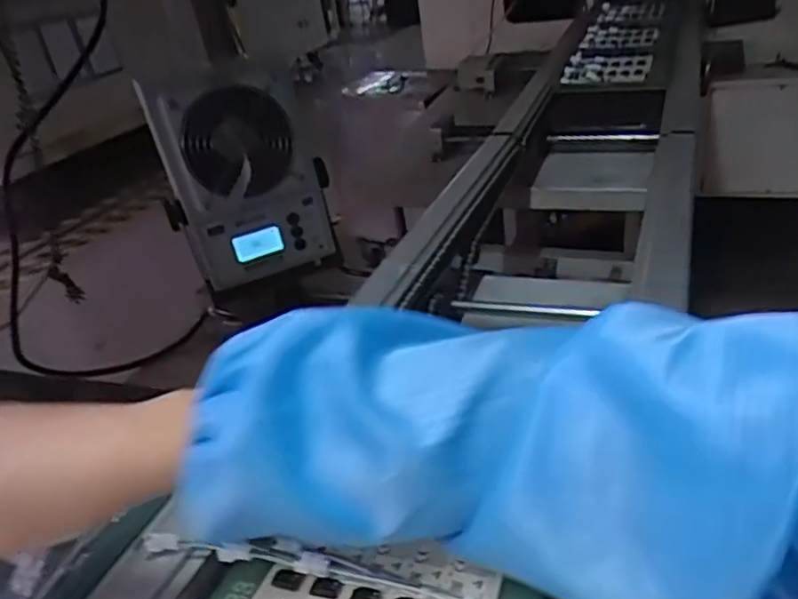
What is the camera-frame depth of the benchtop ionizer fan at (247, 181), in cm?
70.5
